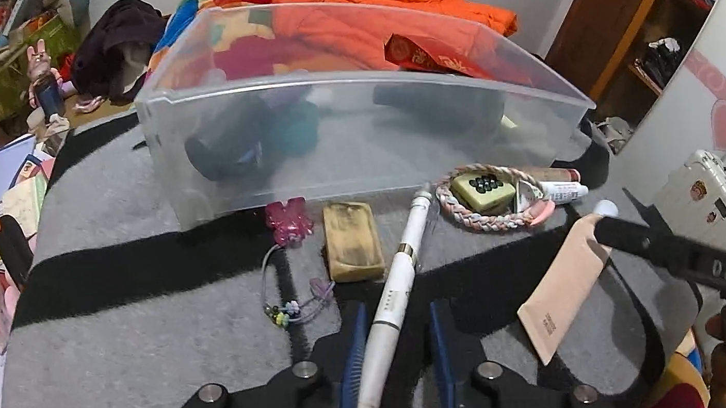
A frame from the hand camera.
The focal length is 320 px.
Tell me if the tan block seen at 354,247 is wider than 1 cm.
Yes.

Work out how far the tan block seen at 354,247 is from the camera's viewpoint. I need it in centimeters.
14.0 cm.

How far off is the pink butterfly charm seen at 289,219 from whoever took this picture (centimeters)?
14.8 cm.

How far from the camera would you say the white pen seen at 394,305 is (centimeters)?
12.4 cm.

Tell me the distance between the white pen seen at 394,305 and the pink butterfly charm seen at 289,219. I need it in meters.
0.067 m.

